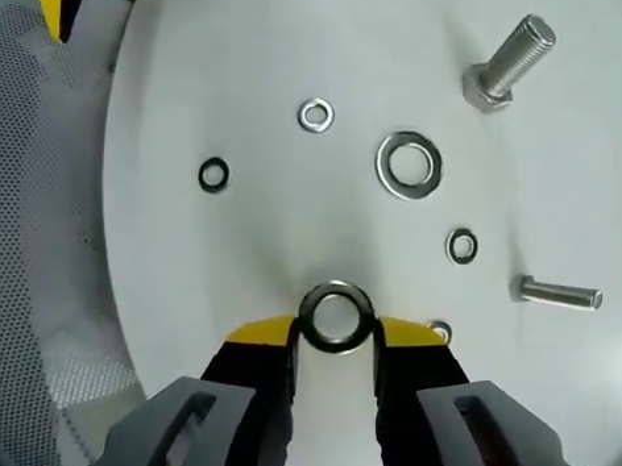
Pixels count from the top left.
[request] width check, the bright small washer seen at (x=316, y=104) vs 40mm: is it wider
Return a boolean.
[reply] false
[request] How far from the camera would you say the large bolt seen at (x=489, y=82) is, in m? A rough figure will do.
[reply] 0.12m
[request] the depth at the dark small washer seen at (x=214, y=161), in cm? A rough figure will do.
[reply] 14cm
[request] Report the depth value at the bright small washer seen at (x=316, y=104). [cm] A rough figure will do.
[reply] 14cm
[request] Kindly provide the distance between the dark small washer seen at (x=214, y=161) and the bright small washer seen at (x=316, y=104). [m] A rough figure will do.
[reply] 0.06m
